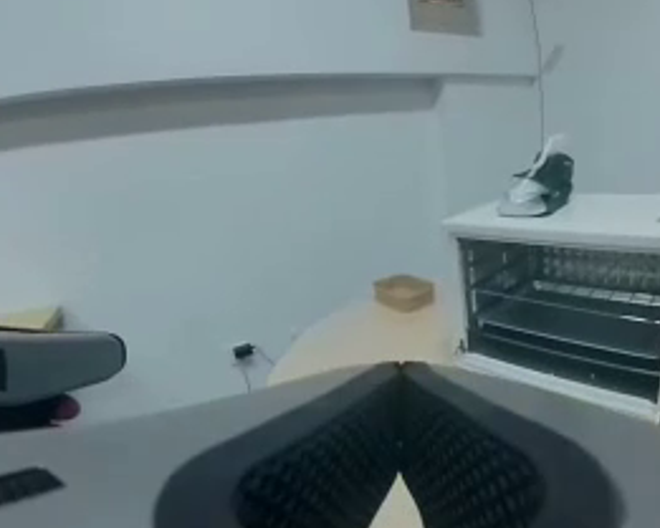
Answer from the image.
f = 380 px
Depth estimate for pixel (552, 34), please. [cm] 160.6cm
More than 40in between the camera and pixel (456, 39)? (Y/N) Y
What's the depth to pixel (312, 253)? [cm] 168.6cm
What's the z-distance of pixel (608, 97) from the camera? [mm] 1433mm
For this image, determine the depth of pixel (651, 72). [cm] 119.4cm
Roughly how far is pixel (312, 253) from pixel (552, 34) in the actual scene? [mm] 1748mm
